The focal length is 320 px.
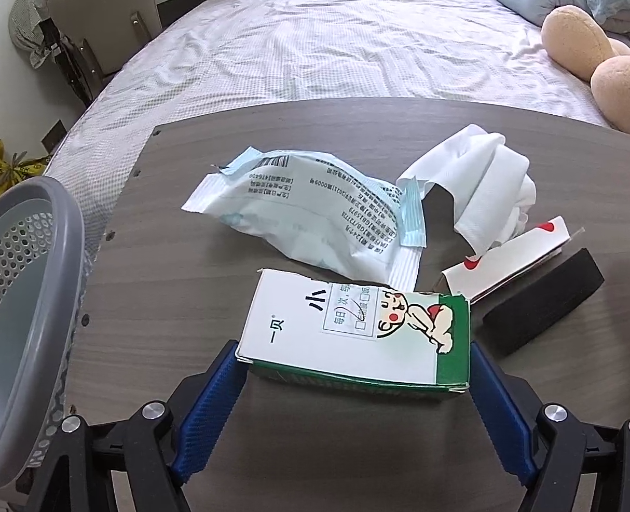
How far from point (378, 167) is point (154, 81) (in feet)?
1.881

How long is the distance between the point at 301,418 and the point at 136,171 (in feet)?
0.685

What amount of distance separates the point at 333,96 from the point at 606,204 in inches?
13.83

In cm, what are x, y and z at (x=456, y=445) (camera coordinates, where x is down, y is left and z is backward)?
(7.6, -5.5, -10.2)

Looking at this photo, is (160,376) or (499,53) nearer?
(160,376)

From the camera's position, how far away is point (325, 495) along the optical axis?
0.099 meters

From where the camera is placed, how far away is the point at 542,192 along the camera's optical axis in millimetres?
164

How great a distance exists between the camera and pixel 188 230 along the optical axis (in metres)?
0.174

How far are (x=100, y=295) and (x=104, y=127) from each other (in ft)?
1.467

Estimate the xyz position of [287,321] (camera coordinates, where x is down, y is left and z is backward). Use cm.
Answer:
(2.2, 1.0, -10.7)

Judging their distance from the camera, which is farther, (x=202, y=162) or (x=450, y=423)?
(x=202, y=162)

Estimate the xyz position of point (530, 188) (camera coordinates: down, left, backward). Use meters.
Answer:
(-0.036, -0.108, -0.134)

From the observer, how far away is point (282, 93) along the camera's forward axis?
0.413m

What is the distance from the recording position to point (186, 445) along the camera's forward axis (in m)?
0.066

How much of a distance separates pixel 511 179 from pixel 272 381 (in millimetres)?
135

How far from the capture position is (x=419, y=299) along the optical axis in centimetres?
10.8

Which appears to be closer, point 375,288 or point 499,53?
point 375,288

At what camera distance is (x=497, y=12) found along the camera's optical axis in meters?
0.730

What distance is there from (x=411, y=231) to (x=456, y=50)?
579 mm

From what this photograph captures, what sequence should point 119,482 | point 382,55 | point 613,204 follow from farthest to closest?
point 382,55 > point 613,204 > point 119,482

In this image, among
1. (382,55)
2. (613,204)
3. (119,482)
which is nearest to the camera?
(119,482)

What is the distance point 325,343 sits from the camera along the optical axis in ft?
0.335

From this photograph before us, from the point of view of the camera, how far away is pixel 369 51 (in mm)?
477
